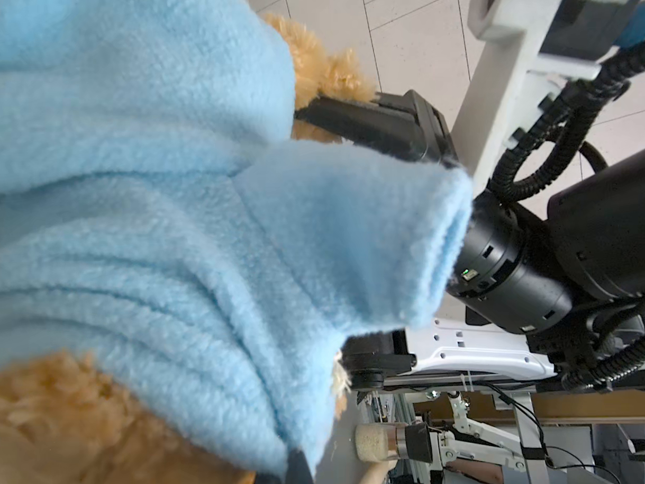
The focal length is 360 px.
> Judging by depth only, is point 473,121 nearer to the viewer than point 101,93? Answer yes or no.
no
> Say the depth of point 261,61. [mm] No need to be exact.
~113 mm
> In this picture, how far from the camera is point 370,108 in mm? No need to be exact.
~172 mm
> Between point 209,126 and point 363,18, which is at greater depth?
point 363,18
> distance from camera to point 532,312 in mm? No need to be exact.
~220 mm
